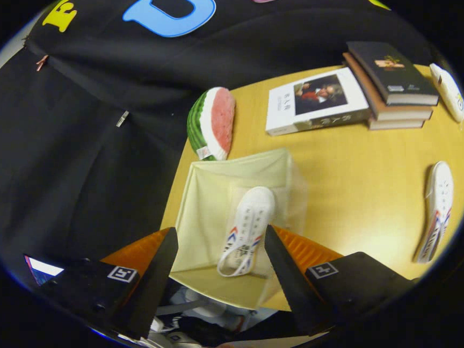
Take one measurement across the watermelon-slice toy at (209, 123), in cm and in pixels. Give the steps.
Actual size ≈ 13.8 cm
Opposite edges: (187, 121), (232, 125)
Size in pixels = √((232 − 187)² + (125 − 121)²) = 45 px
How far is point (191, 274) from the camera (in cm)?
29.4
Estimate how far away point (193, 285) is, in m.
0.238
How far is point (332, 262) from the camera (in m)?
0.068
